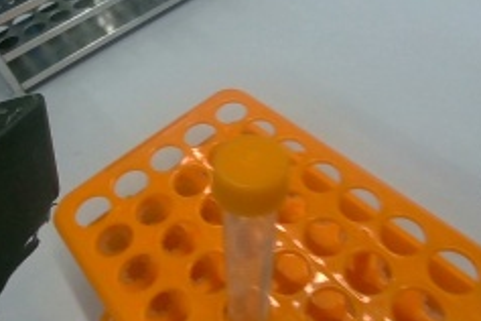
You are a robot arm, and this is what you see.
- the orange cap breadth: 1.9 cm
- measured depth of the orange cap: 11.5 cm
